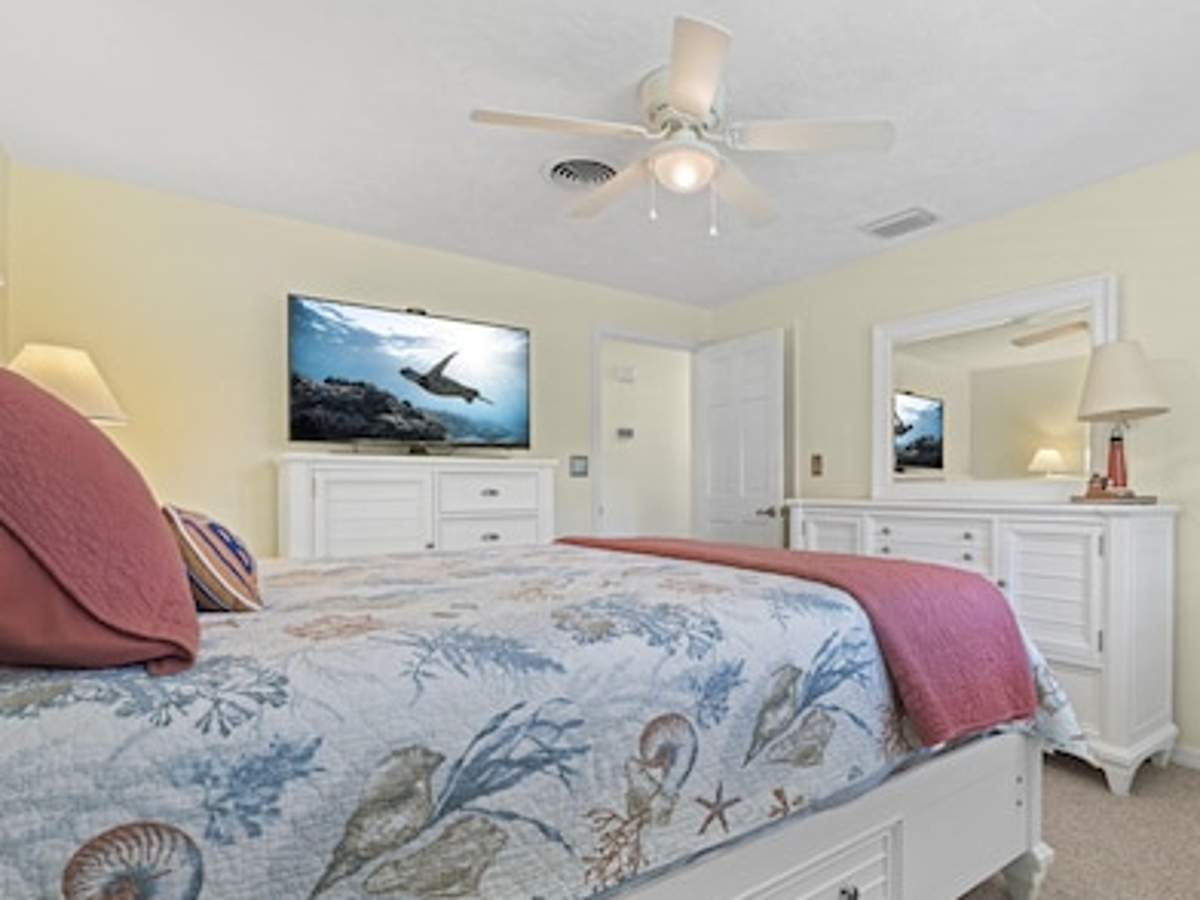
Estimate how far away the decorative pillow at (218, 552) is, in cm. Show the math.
Edges: (165, 506), (258, 609)
True span ~ 23.8 cm
Span in pixels = sqrt((258 - 165)**2 + (609 - 506)**2) = 139 px
Focal length ~ 700 px
Depth = focal length * true span / span in pixels = 700 * 23.8 / 139 = 119.9 cm
